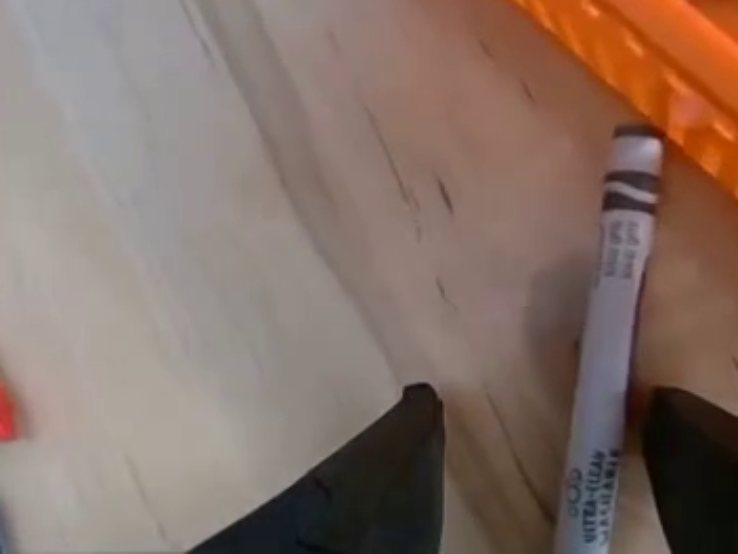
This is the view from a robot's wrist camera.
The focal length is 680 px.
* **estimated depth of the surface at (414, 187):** 0.118 meters
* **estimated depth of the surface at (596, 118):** 0.109 meters
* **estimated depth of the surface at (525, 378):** 0.108 meters
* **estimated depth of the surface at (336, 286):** 0.120 meters
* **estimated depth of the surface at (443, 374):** 0.112 meters
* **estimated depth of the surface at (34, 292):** 0.140 meters
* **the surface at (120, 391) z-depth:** 0.131 meters
